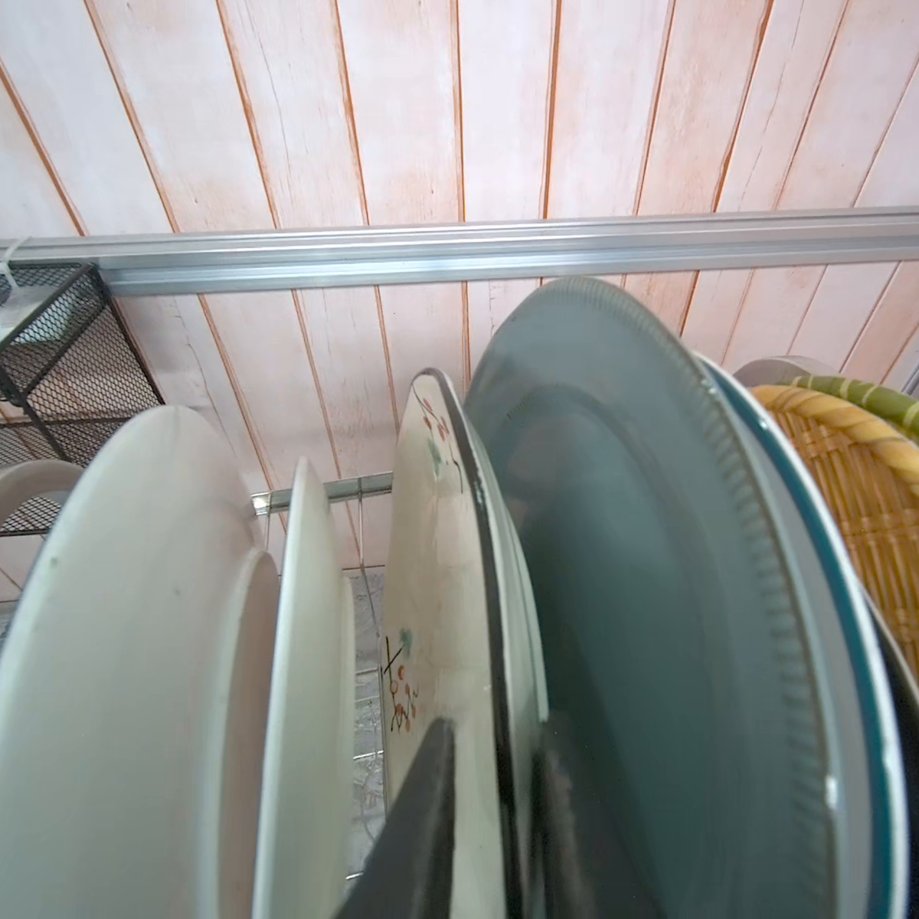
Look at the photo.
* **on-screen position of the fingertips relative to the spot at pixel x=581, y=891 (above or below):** Above
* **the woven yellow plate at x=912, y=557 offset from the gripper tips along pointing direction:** 0.06 meters
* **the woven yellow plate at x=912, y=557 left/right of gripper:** Right
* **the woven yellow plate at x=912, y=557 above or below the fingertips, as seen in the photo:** Above
